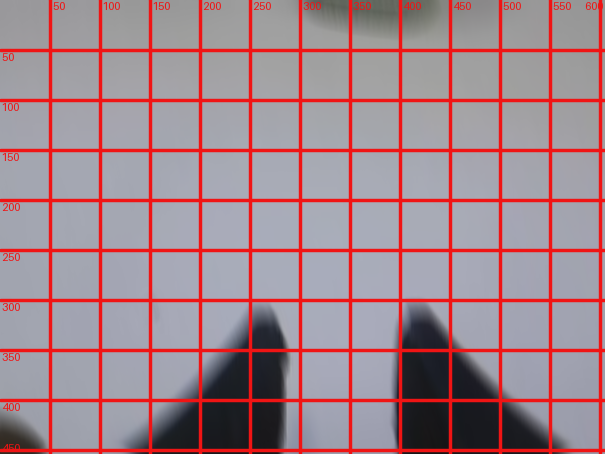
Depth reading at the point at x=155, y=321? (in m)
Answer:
Somewhere near 0.368 m.
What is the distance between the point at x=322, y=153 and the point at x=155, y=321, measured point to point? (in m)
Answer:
Straight line: 0.165 m.
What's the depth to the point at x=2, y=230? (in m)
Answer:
0.405 m from the camera.
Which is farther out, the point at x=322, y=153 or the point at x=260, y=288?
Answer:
The point at x=322, y=153 is more distant.
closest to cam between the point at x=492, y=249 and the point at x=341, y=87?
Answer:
It looks like the point at x=492, y=249 is nearer.
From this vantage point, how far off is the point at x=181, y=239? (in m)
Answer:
Depth: 0.401 m.
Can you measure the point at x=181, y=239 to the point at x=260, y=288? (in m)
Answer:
Close to 0.063 m.
